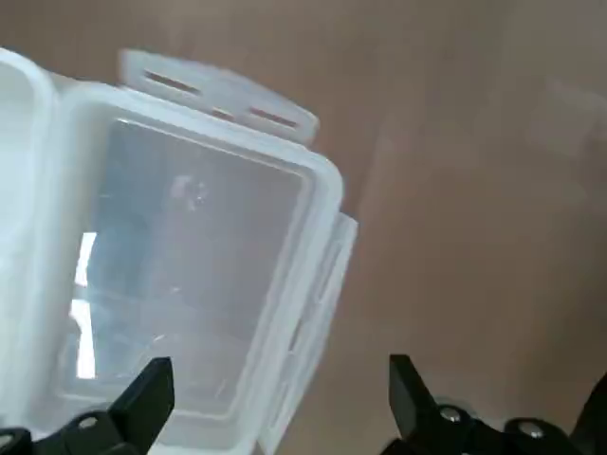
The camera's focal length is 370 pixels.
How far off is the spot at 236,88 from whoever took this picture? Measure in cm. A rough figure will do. Close to 28 centimetres.
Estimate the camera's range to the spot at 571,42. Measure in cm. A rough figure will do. Looks like 31 centimetres.
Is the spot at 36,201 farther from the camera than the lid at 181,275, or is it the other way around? I'd go with the lid at 181,275.
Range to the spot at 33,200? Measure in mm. Maybe 212 millimetres.
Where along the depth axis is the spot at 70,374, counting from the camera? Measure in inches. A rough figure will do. 12 inches or so.
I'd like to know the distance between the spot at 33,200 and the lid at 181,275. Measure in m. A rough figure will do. roughly 0.13 metres
